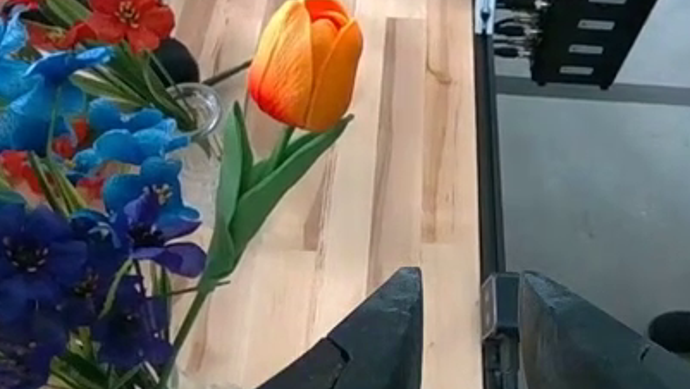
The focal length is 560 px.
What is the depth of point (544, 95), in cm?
178.6
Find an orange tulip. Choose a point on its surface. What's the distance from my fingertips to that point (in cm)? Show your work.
Where the fingertips would meet: at (478, 300), depth ≈ 11.0 cm
Orange tulip: at (305, 57), depth ≈ 17.2 cm
Ahead = object depth - fingertip depth = 17.2 - 11.0 = 6.2 cm
Right of the fingertips ≈ -4.8 cm
Down from the fingertips ≈ -6.4 cm
Distance = sqrt(ahead^2 + right^2 + down^2) = sqrt(6.2^2 + (-4.8)^2 + (-6.4)^2) = 10.1 cm
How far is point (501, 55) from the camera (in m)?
0.787
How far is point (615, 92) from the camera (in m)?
1.819
